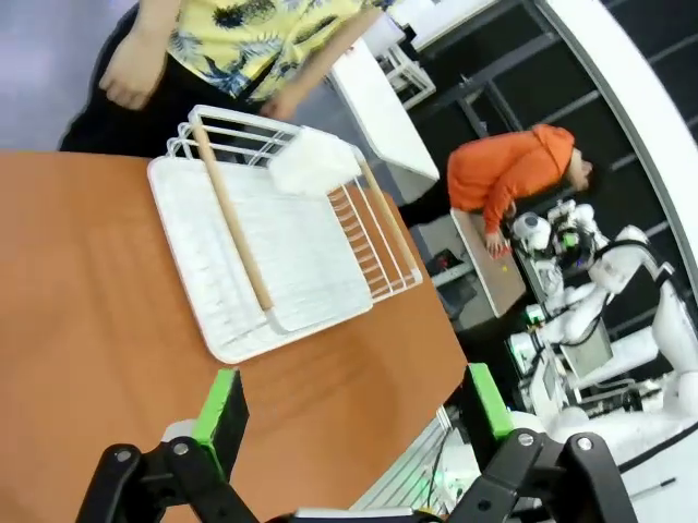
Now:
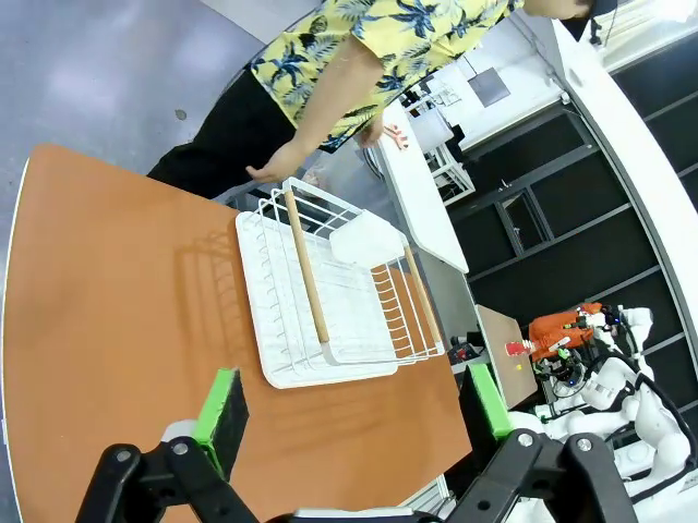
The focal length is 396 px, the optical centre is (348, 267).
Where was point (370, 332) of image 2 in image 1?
[335, 268]
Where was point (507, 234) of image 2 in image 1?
[474, 130]
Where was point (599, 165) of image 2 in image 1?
[562, 52]
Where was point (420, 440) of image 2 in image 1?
[410, 377]
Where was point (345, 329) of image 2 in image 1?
[303, 271]
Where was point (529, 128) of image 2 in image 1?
[484, 21]
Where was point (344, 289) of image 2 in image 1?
[296, 223]
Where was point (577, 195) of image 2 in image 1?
[543, 85]
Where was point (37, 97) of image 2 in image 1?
out of view
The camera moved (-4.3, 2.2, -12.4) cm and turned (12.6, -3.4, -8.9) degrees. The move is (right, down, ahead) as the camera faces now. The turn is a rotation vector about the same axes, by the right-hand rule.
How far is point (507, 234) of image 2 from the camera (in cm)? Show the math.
Match in image 1: (474, 130)
Lens distortion: too large to triangulate
Depth by eye ~ 380.7 cm
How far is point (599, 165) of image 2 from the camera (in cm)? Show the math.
Match in image 1: (562, 52)
Lens distortion: too large to triangulate
Depth by eye ~ 338.1 cm
